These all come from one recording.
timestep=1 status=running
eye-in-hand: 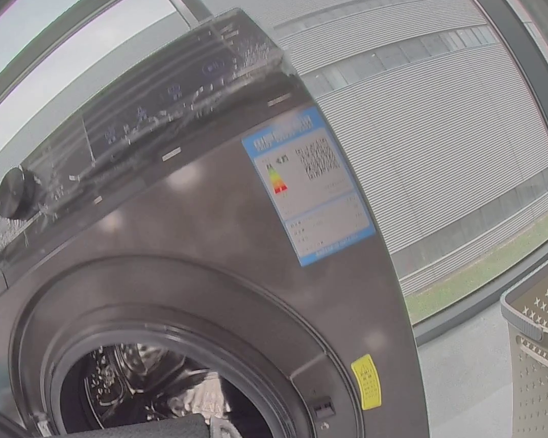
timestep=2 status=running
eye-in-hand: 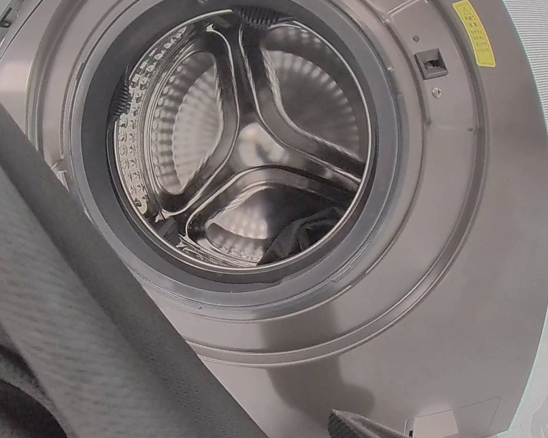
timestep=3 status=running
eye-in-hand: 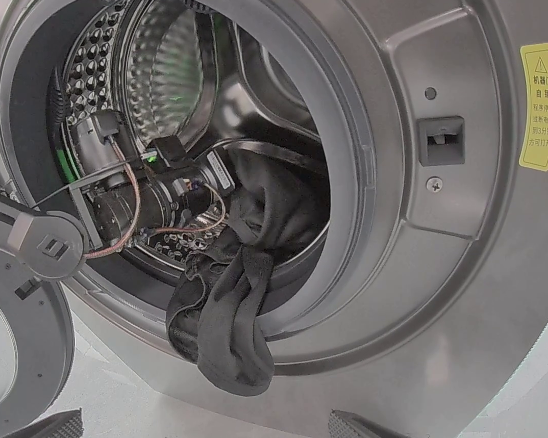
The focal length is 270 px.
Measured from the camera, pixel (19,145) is 178 millimetres away.
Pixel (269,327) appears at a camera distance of 224 millimetres.
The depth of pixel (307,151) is 431 millimetres.
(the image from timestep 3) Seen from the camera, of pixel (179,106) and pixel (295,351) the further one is pixel (179,106).
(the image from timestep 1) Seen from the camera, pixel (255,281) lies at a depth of 214 millimetres.
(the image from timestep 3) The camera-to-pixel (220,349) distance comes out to 208 millimetres.
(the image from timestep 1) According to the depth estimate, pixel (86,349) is 207 millimetres from the camera.
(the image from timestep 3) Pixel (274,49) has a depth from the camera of 113 millimetres.
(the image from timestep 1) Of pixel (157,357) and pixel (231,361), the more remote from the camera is pixel (157,357).
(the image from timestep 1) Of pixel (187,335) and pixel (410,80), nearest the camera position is pixel (187,335).
